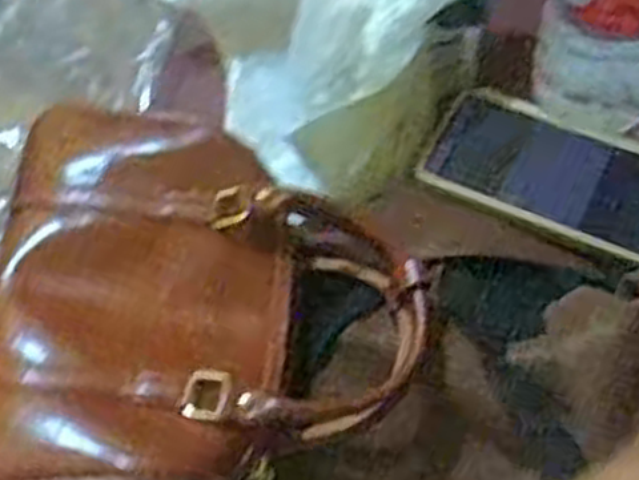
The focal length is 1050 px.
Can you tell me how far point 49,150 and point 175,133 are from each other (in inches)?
2.68

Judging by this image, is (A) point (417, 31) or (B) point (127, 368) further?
(A) point (417, 31)

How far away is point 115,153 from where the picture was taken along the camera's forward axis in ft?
1.910

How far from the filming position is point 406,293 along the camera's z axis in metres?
0.568

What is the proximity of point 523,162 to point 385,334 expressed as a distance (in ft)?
0.487

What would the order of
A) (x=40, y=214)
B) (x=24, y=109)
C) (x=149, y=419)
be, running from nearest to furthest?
1. (x=149, y=419)
2. (x=40, y=214)
3. (x=24, y=109)

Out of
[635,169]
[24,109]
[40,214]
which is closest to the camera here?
[40,214]

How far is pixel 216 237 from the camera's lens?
0.562 metres

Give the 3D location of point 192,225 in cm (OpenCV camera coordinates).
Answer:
(-6.7, -0.8, 56.6)

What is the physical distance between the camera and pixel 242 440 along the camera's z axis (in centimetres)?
52.0

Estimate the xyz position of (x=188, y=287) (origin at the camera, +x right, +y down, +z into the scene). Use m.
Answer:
(-0.068, 0.025, 0.554)

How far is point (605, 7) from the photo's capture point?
629 mm

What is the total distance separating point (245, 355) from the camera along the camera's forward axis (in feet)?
1.765

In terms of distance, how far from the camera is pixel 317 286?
0.635 metres

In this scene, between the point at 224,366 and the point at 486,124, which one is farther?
the point at 486,124

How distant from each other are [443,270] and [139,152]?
0.601 ft

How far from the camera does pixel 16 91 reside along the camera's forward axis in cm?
75.8

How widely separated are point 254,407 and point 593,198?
0.254m

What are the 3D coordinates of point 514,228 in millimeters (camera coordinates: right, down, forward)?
(118, -7, 630)

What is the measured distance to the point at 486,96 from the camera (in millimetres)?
665

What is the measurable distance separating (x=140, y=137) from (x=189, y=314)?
106mm

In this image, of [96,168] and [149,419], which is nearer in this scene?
[149,419]

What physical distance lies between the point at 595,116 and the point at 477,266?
0.196 meters
